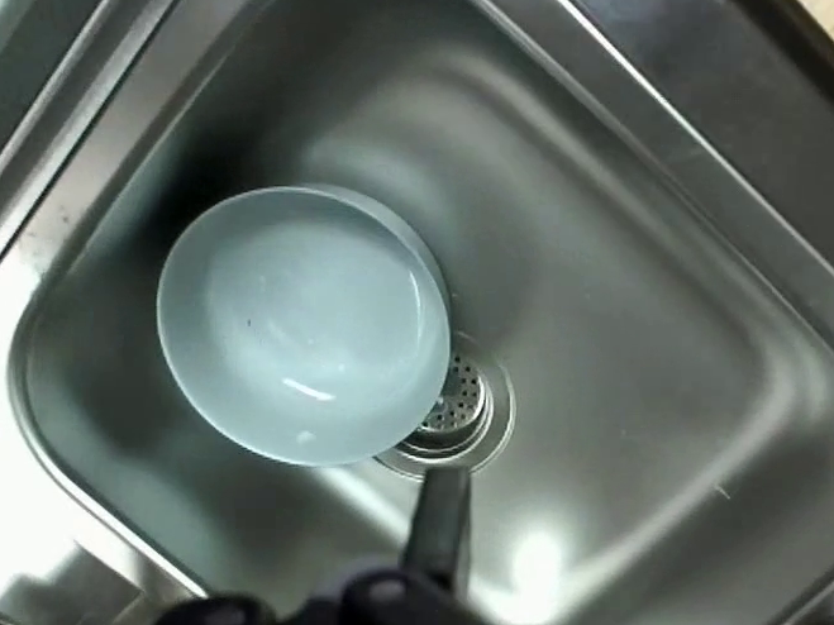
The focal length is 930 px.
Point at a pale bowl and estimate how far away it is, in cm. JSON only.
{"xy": [304, 328], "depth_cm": 62.7}
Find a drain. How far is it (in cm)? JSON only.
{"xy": [457, 400], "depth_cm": 64.5}
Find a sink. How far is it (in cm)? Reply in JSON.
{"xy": [620, 342], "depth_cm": 61.4}
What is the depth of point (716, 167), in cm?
42.5
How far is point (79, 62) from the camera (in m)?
0.432
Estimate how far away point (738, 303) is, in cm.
57.6
